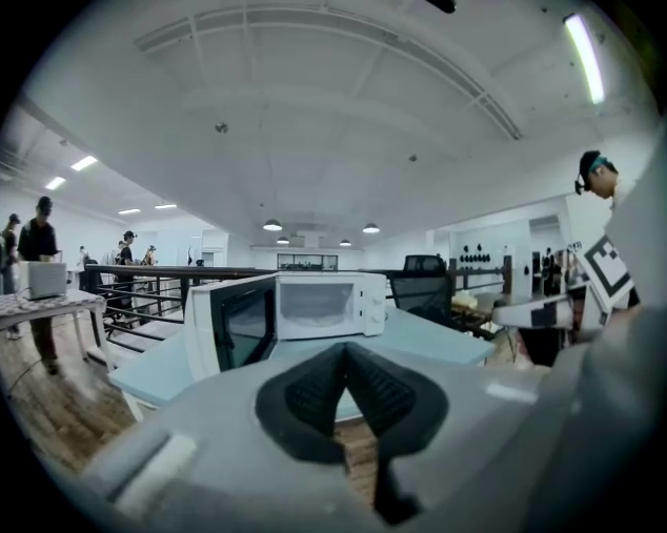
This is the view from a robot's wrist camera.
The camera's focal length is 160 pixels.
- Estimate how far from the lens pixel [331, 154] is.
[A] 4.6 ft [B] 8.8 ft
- B
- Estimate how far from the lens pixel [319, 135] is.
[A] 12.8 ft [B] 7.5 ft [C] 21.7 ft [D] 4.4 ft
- B
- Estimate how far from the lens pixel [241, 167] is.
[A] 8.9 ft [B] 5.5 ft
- A
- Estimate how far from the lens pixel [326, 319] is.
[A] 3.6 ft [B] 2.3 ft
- B
